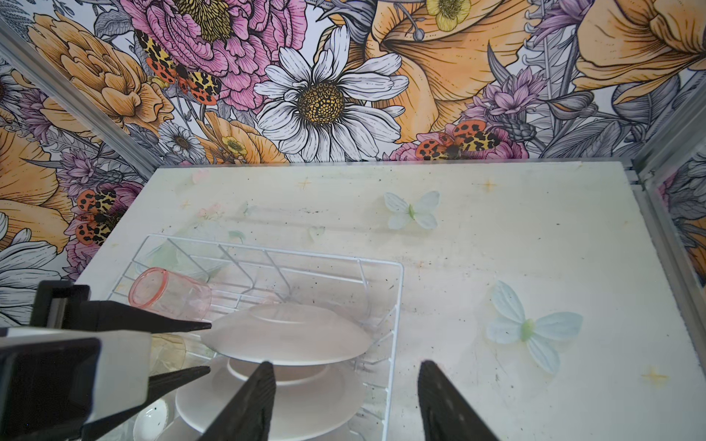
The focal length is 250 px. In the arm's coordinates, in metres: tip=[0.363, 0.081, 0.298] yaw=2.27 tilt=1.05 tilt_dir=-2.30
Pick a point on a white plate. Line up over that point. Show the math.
White plate: at (320, 395)
Going straight down, the gripper lands at: (395, 393)
Offset right in the picture ~ -0.063 m
Offset up in the picture ~ -0.003 m
Picture right, in the arm's axes = (cos(yaw), sin(yaw)) = (cos(2.27), sin(2.27)) = (-0.644, 0.765)
Picture up, in the arm's axes = (-sin(yaw), cos(yaw)) = (-0.765, -0.644)
Move = offset right * picture right + offset up * picture up = -0.063 * (-0.644, 0.765) + (-0.003) * (-0.765, -0.644) = (0.043, -0.046) m
Goal = tip + move = (0.363, 0.081) + (0.043, -0.046) = (0.406, 0.035) m
Length of the move = sqrt(0.043**2 + (-0.046)**2) = 0.063 m
Lined up already (within 0.02 m)? 0.063 >= 0.02, so no
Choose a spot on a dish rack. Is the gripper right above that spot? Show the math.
Dish rack: at (251, 276)
Going straight down, the gripper lands at: (395, 393)
Offset right in the picture ~ -0.257 m
Offset up in the picture ~ 0.184 m
Picture right, in the arm's axes = (cos(yaw), sin(yaw)) = (cos(2.27), sin(2.27)) = (-0.644, 0.765)
Picture up, in the arm's axes = (-sin(yaw), cos(yaw)) = (-0.765, -0.644)
Move = offset right * picture right + offset up * picture up = -0.257 * (-0.644, 0.765) + 0.184 * (-0.765, -0.644) = (0.025, -0.315) m
Goal = tip + move = (0.363, 0.081) + (0.025, -0.315) = (0.388, -0.234) m
Length of the move = sqrt(0.025**2 + (-0.315)**2) = 0.316 m
Lined up (within 0.02 m)? 0.316 >= 0.02, so no
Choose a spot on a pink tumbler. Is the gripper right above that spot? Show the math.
Pink tumbler: at (165, 293)
Going straight down, the gripper lands at: (395, 393)
Offset right in the picture ~ -0.328 m
Offset up in the picture ~ 0.126 m
Picture right, in the arm's axes = (cos(yaw), sin(yaw)) = (cos(2.27), sin(2.27)) = (-0.644, 0.765)
Picture up, in the arm's axes = (-sin(yaw), cos(yaw)) = (-0.765, -0.644)
Move = offset right * picture right + offset up * picture up = -0.328 * (-0.644, 0.765) + 0.126 * (-0.765, -0.644) = (0.115, -0.332) m
Goal = tip + move = (0.363, 0.081) + (0.115, -0.332) = (0.478, -0.251) m
Length of the move = sqrt(0.115**2 + (-0.332)**2) = 0.351 m
Lined up (within 0.02 m)? 0.351 >= 0.02, so no
